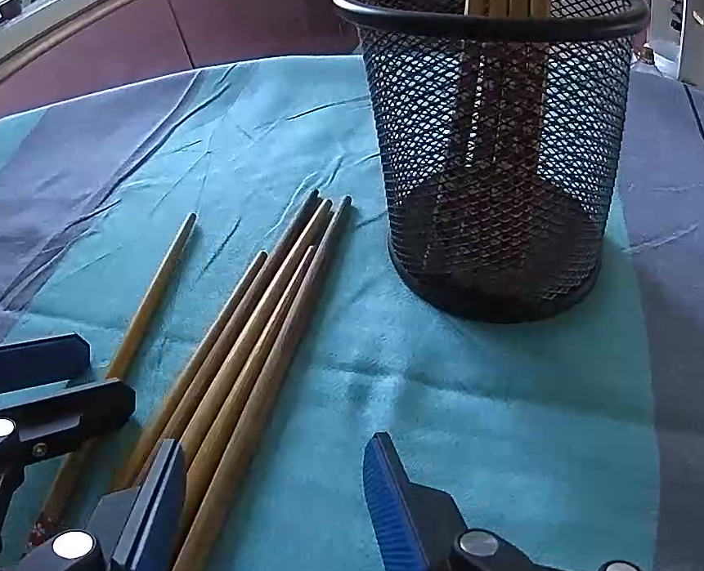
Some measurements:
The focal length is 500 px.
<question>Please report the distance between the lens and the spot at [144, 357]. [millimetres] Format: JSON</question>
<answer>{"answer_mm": 166}</answer>
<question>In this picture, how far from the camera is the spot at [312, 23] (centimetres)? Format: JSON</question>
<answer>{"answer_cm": 169.0}</answer>
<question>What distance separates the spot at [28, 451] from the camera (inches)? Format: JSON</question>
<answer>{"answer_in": 4.2}</answer>
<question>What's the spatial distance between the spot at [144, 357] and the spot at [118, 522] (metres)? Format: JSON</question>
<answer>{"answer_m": 0.095}</answer>
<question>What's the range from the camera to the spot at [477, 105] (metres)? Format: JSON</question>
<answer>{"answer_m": 0.112}</answer>
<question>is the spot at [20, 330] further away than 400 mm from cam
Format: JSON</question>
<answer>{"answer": false}</answer>
